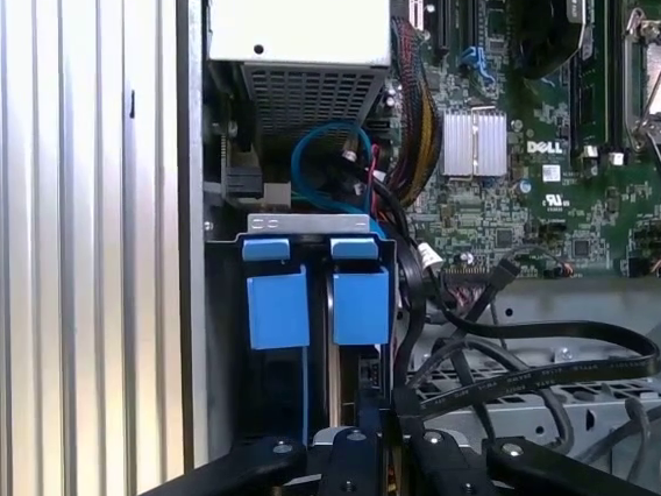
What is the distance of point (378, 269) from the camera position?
0.171 meters

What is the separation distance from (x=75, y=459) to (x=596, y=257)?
0.384 metres

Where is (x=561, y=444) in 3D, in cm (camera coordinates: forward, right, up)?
(22.3, 11.7, -9.9)

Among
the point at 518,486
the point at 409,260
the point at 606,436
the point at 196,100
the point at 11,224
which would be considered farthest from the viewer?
the point at 11,224

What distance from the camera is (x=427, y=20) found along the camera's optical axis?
12.04 inches

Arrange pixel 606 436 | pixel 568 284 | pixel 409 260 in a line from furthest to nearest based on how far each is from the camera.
pixel 568 284 → pixel 606 436 → pixel 409 260

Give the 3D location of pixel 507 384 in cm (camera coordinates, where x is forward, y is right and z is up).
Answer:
(18.2, 7.2, -5.6)

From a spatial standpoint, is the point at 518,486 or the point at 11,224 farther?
the point at 11,224

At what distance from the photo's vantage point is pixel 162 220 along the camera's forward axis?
31.6 cm

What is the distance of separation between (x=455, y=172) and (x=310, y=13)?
0.174m

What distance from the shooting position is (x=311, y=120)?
21.8 centimetres

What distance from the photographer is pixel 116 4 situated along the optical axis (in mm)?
318

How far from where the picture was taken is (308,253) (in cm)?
17.1

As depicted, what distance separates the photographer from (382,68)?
0.529 feet

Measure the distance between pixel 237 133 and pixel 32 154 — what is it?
0.199m

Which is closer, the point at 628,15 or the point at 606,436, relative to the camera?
the point at 606,436

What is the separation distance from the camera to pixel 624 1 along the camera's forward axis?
0.321 meters

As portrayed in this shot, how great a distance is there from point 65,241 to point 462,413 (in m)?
0.270

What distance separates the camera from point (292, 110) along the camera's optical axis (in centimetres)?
20.3

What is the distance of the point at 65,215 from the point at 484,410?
28.5 cm

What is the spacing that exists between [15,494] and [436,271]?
12.31 inches

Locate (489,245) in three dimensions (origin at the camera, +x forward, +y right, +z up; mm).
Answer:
(311, 109, 2)

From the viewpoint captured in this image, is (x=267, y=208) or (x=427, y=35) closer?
(x=267, y=208)
